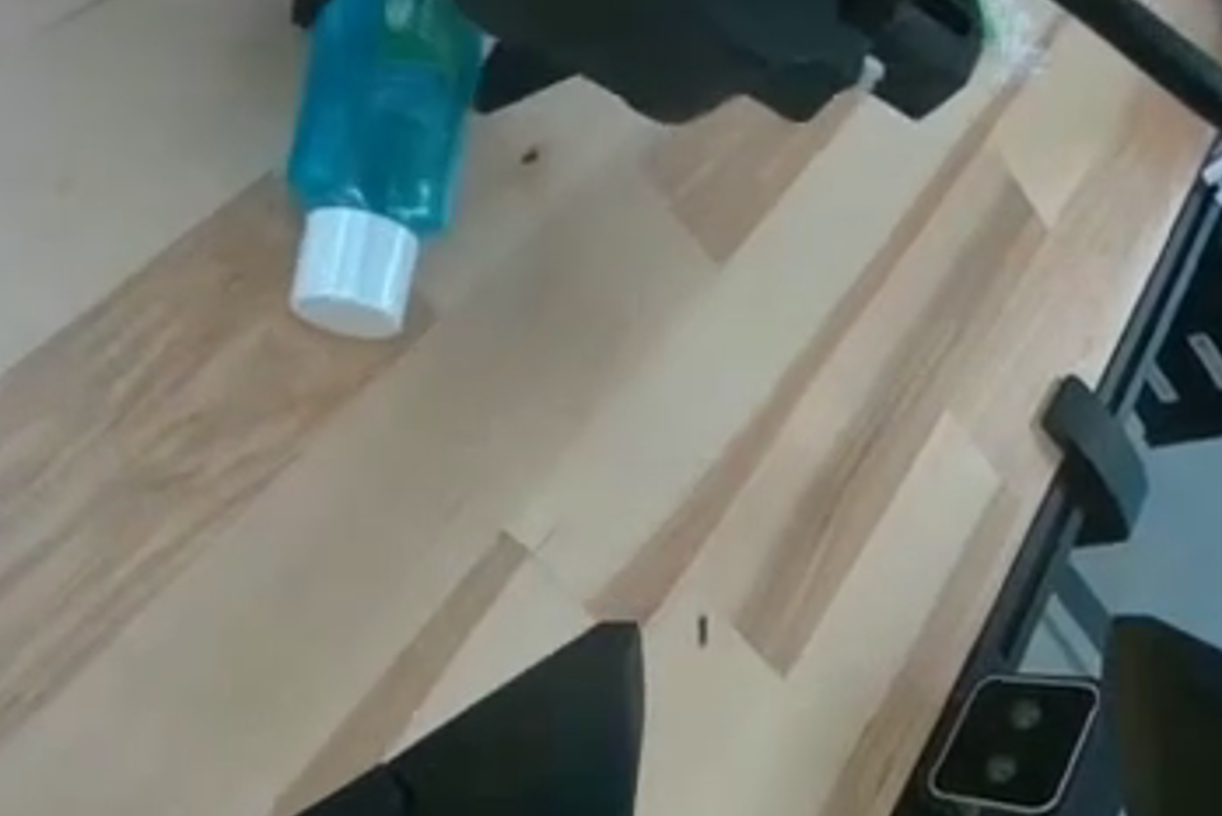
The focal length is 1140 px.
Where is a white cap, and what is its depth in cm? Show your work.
Position in the image: (351, 264)
Opposite edges: (341, 335), (366, 211)
Span in the image = √((366 - 341)² + (335 - 211)²) = 126 px
True span ≈ 2.7 cm
Distance = focal length · true span / span in the image = 1140 · 2.7 / 126 = 24.4 cm
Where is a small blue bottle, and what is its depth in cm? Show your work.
Position in the image: (376, 152)
Opposite edges: (300, 116), (462, 146)
Span in the image = √((462 - 300)² + (146 - 116)²) = 165 px
True span ≈ 3.3 cm
Distance = focal length · true span / span in the image = 1140 · 3.3 / 165 = 22.8 cm
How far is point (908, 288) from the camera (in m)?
0.368
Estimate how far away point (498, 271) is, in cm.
27.1
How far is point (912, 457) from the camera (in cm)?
35.6
